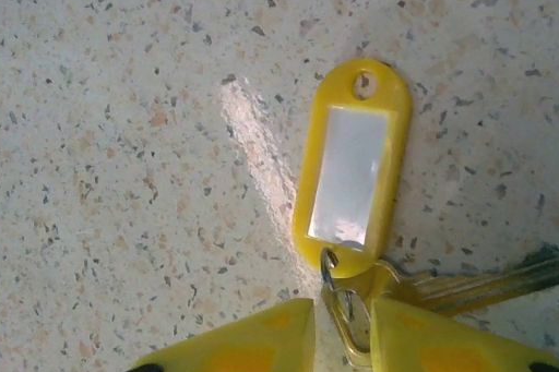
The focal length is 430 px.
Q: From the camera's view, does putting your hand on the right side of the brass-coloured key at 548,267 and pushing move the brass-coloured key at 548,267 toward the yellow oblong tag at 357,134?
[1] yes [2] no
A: [1] yes
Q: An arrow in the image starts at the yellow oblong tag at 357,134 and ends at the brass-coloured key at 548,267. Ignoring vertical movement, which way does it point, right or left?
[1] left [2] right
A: [2] right
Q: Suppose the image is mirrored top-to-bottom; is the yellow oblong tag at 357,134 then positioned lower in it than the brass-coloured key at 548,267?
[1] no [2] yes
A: [2] yes
